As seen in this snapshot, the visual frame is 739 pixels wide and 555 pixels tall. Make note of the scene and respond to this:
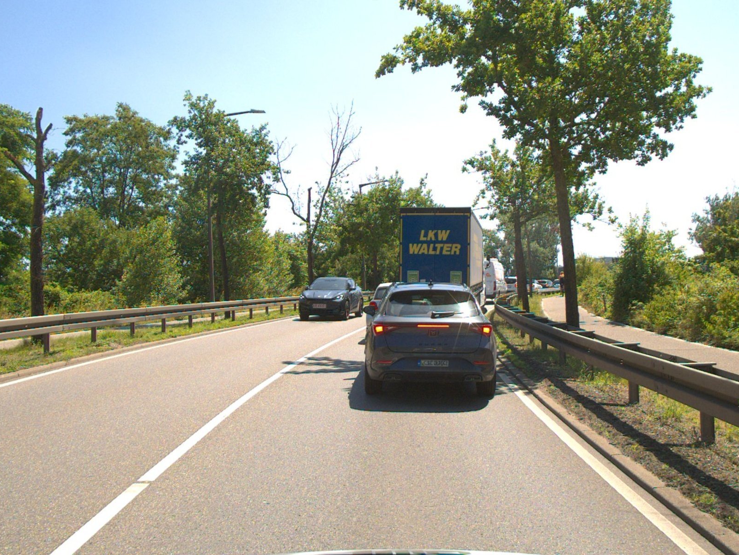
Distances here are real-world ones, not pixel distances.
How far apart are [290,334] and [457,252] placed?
8.26 metres

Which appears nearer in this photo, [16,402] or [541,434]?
[541,434]

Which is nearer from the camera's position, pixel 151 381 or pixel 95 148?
pixel 151 381

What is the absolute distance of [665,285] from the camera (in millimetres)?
22378

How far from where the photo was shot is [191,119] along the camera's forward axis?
26.8m

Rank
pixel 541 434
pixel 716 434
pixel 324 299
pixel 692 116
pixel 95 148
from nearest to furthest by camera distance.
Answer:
pixel 716 434 < pixel 541 434 < pixel 692 116 < pixel 324 299 < pixel 95 148

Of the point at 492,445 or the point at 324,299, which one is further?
the point at 324,299

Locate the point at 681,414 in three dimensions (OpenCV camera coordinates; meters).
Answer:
(3.13, 1.30, 7.48)

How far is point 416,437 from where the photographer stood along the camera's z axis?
7.34 metres

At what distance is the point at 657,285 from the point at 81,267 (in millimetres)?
31005

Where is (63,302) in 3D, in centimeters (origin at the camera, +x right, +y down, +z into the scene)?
(-1310, 102, 3200)

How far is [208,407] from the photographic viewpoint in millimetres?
8723

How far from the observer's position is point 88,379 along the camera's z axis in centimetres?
1108

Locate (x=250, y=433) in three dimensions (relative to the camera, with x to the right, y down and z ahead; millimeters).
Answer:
(-1172, 1459, 7347)

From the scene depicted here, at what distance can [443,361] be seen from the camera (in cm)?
894

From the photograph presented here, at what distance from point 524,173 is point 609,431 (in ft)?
60.9

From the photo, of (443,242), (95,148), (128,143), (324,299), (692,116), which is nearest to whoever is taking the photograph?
(692,116)

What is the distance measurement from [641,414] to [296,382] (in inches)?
200

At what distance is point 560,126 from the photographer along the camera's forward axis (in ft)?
57.7

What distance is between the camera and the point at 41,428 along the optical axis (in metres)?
7.47

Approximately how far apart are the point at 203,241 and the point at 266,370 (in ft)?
96.4

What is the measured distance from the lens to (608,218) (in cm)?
2649

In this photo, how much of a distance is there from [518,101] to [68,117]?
146ft
